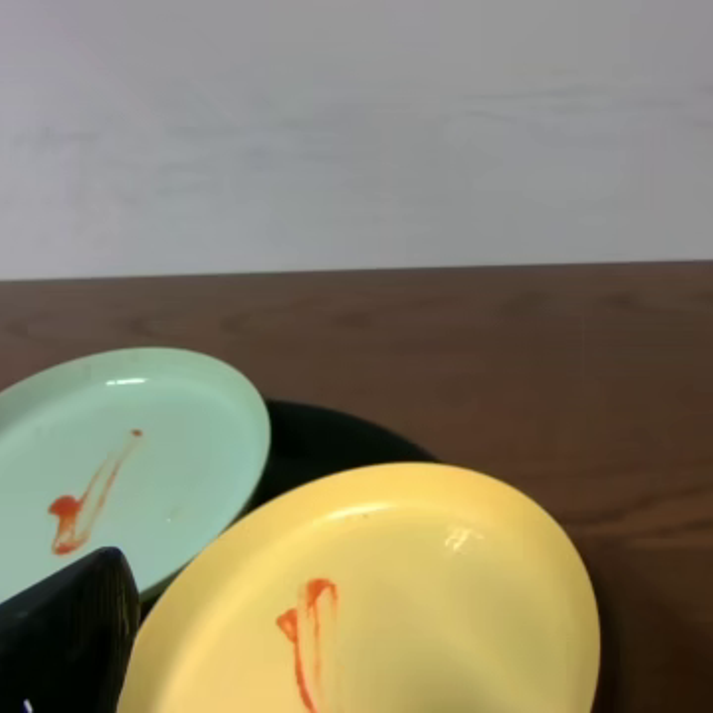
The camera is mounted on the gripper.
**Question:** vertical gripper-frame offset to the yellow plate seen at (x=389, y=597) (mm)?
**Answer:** Down 135 mm.

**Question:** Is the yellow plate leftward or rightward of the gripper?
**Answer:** Left.

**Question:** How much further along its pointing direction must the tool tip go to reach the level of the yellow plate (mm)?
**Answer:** 132 mm.

